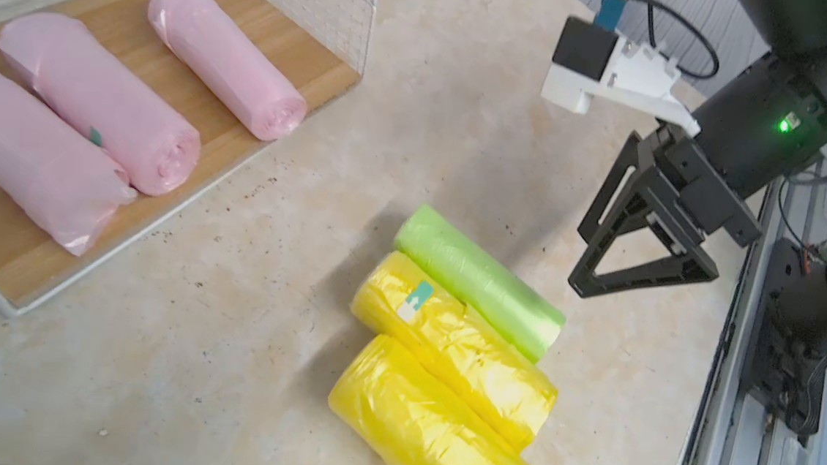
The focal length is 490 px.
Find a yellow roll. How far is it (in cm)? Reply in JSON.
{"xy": [405, 306], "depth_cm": 30.1}
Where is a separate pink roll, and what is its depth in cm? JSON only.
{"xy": [200, 32], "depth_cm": 35.6}
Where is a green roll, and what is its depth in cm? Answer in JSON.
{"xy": [438, 248], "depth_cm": 33.2}
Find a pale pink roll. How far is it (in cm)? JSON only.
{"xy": [87, 87], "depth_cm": 30.0}
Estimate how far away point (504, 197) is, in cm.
43.9
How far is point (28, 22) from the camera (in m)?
0.307
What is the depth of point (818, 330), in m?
0.420
